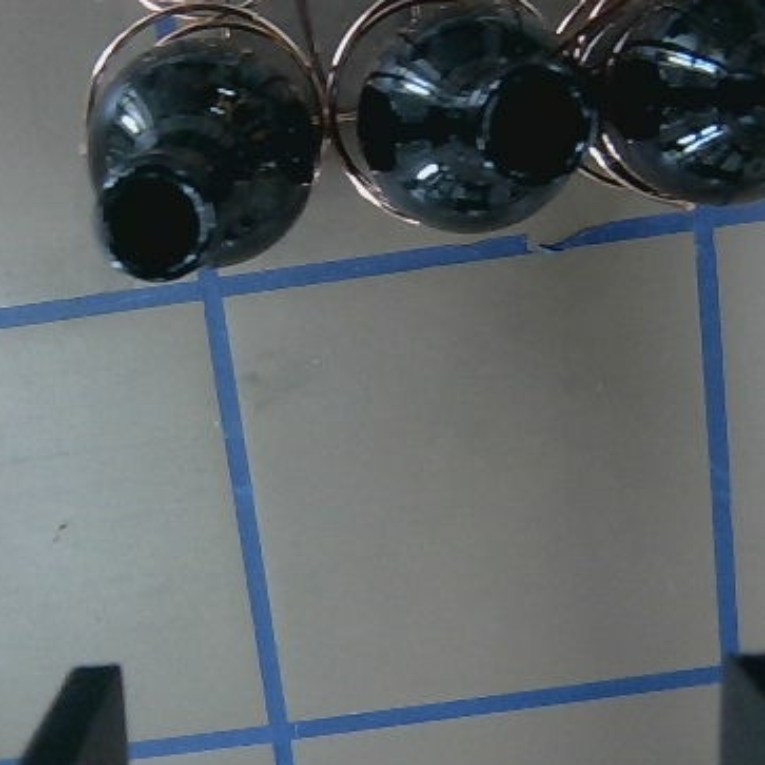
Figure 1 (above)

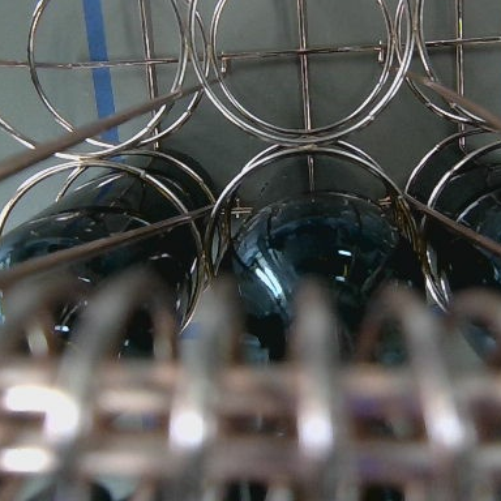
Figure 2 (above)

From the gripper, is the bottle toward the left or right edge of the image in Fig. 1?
Left.

